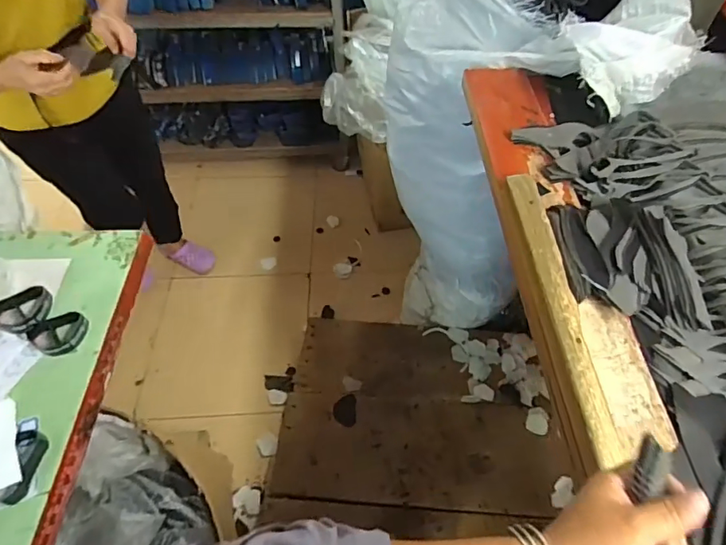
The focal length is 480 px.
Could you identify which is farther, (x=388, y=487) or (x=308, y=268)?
(x=308, y=268)

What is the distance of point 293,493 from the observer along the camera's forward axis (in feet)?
4.557

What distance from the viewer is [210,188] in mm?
2100

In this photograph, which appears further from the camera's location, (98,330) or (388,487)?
(388,487)

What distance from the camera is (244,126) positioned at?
202.5cm

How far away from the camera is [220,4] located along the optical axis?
1.547 m

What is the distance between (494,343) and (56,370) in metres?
1.148

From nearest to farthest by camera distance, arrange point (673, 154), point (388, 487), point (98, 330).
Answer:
point (673, 154), point (98, 330), point (388, 487)

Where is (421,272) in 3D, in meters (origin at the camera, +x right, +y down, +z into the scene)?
(0.201, -0.005, 1.611)

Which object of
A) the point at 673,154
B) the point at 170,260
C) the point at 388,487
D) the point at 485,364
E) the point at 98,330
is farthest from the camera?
the point at 170,260

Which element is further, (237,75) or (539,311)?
(237,75)

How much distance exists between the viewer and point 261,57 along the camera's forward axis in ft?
5.859

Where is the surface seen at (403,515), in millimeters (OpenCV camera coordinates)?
(114, 625, 1326)

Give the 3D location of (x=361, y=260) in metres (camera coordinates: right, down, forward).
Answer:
(0.002, -0.053, 1.900)

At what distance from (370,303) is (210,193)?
0.857 metres

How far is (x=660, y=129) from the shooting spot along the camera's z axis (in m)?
0.693

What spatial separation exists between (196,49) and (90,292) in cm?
118.3

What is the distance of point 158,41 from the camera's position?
192.0 cm

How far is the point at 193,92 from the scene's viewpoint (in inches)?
72.04

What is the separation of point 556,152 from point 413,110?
40.5 cm

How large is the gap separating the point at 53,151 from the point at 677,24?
1.363 meters

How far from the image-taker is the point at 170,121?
1.999 meters

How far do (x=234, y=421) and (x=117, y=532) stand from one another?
0.718 m
